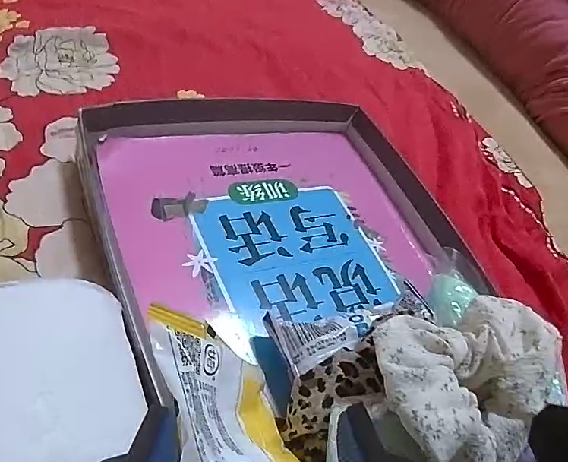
From the camera, how far is the dark tray at (92, 187)? No need to be exact. Spell it out. twenty-three centimetres
What is the distance between the camera and the surface at (291, 338)? No need to be exact. Spell it out. twenty-two centimetres
Camera-to-leopard-print scrunchie at (335, 384) range? No need to be exact. Spell it out. nineteen centimetres
From where this photo was taken, how far away is the pink book at (267, 172)? No need to be exact. Spell it out. thirty-three centimetres
Which object has the greater depth, the surface at (266, 159) or the white towel roll at (24, 400)? the surface at (266, 159)
Please tell me whether the surface at (24, 1) or the rolled pink duvet at (532, 14) is farther from the camera. the rolled pink duvet at (532, 14)
Which has the larger depth value, the surface at (391, 276) or the surface at (79, 396)? the surface at (391, 276)
